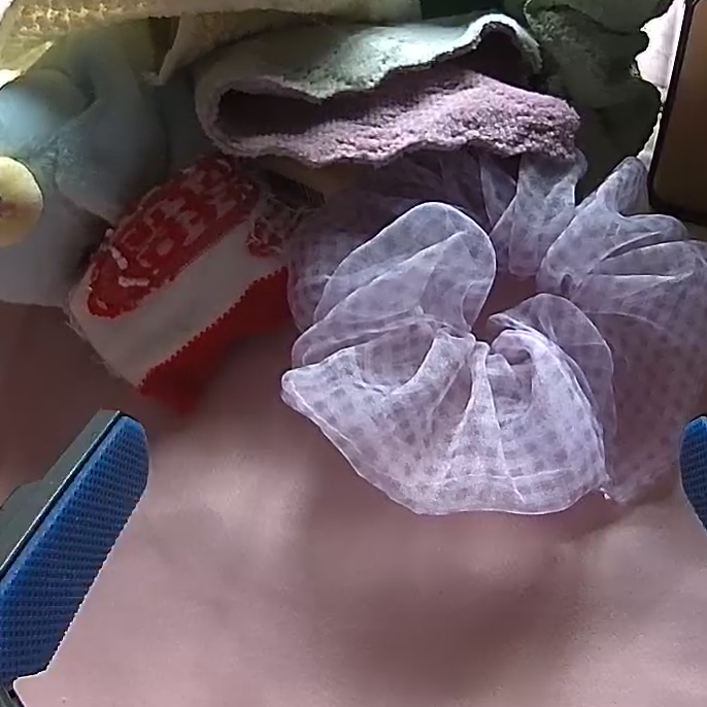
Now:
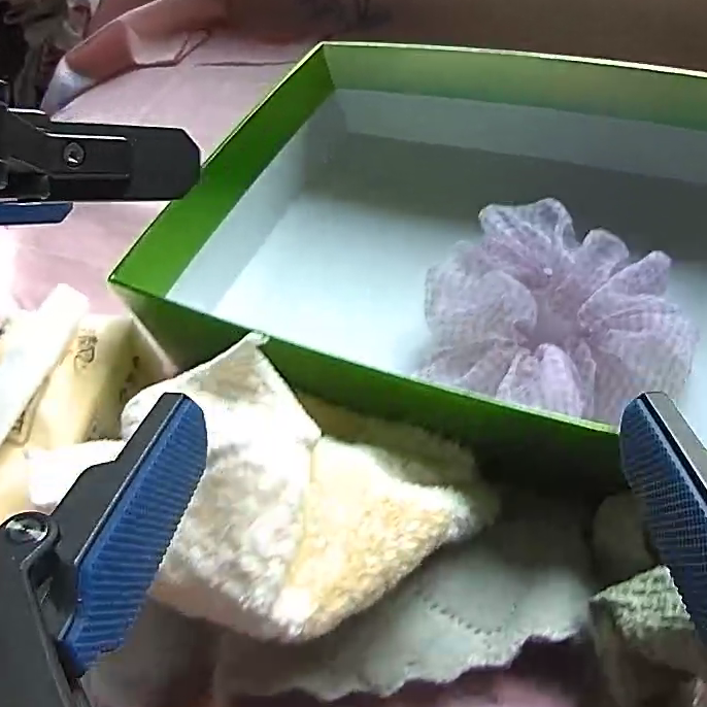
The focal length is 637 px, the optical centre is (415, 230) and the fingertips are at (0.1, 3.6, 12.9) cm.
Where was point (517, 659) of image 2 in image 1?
[482, 42]
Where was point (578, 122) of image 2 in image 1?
out of view
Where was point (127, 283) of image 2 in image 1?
out of view
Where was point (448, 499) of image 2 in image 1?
out of view
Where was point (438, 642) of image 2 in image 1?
[405, 46]
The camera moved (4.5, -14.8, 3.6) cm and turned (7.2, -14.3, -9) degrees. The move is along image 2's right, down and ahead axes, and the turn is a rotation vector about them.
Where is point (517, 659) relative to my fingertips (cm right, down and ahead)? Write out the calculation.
Match in image 1: (482, 42)
Lens distortion: too large to triangulate
Depth by eye ≈ 15.5 cm
Right of the camera ≈ 3.0 cm
Down from the camera ≈ 12.6 cm
From the fingertips = (right, down, depth) - fingertips = (3.0, 12.6, 15.5) - (0.1, 3.6, 12.9) = (2.9, 9.0, 2.6) cm
Between the fingers? no
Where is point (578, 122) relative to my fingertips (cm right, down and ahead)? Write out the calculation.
Match in image 1: out of view, so can't triangulate
Depth by eye ≈ 33.9 cm
Right of the camera ≈ 9.0 cm
Down from the camera ≈ -6.0 cm
From the fingertips = (right, down, depth) - fingertips = (9.0, -6.0, 33.9) - (0.1, 3.6, 12.9) = (8.9, -9.6, 21.0) cm
Between the fingers? no
